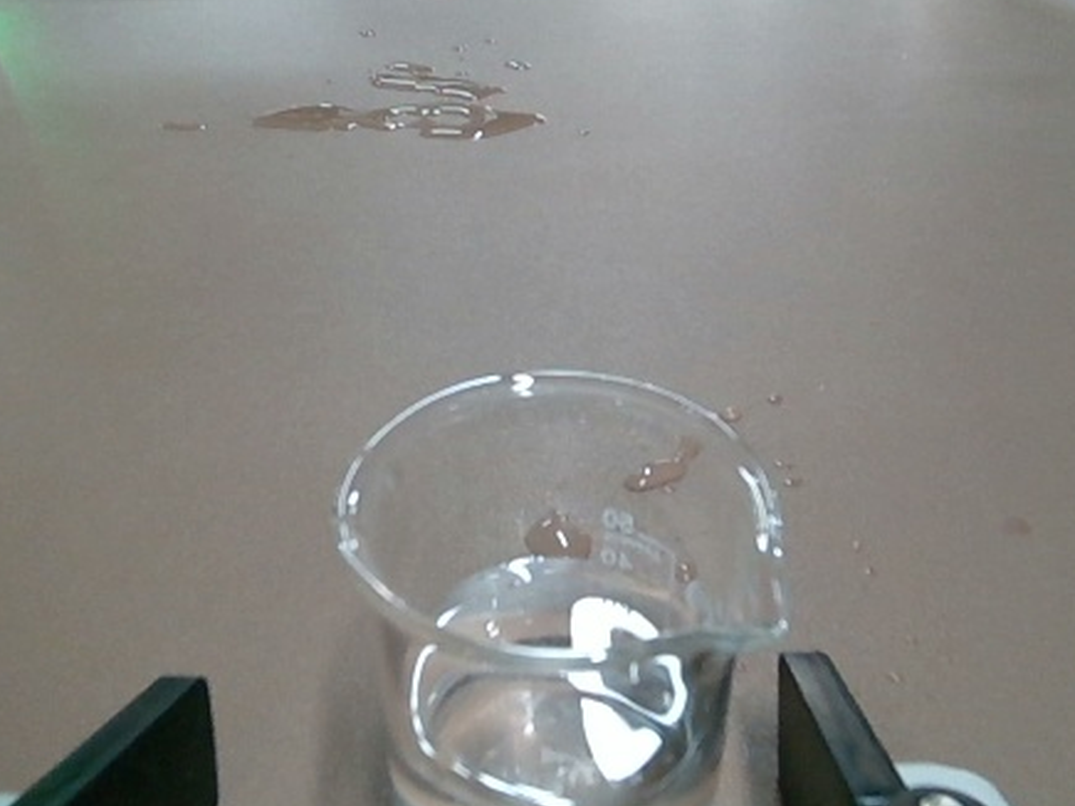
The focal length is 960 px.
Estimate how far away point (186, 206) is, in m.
0.339
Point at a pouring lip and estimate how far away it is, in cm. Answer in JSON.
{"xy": [764, 631], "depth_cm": 17.3}
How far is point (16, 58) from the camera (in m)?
0.518
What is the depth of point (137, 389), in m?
0.239
